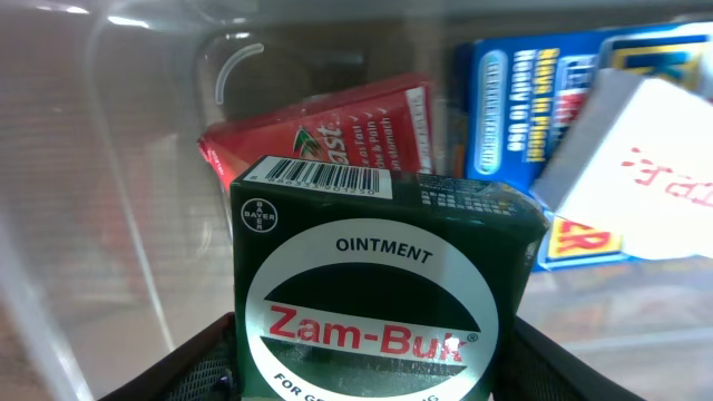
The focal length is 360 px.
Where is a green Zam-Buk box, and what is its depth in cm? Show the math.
Location: (384, 254)
Opposite edges: (235, 275), (522, 294)
Apparent size = √((522 − 235)² + (294 − 275)²) = 288 px
True size ≈ 5.9 cm
Depth = focal length × true size ÷ apparent size = 360 × 5.9 ÷ 288 = 7.4 cm
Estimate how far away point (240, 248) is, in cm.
7.3
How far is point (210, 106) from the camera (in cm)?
15.5
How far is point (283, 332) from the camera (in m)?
0.077
